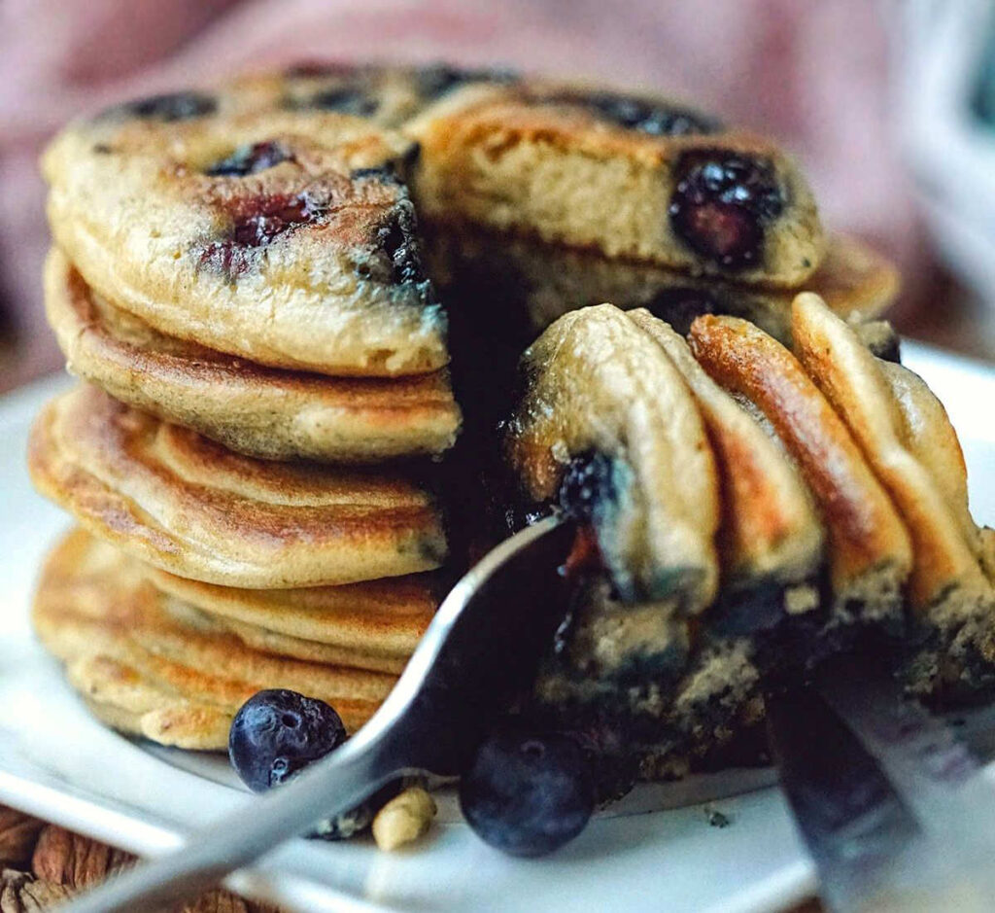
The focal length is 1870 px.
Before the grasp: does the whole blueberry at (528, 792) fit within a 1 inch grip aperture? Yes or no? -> Yes
